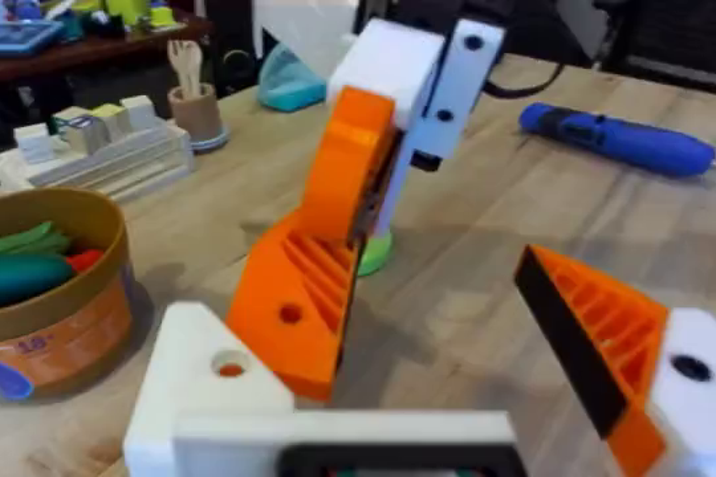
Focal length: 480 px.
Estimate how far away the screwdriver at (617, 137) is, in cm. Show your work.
True size ≈ 4.3 cm
Endpoints: (613, 158), (622, 121)
Size in the image = sqrt((622 - 613)^2 + (158 - 121)^2) = 38 px
Depth = focal length * true size / size in the image = 480 * 4.3 / 38 = 54.3 cm
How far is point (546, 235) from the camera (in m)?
0.47
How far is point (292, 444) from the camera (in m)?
0.09
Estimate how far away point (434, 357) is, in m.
0.36
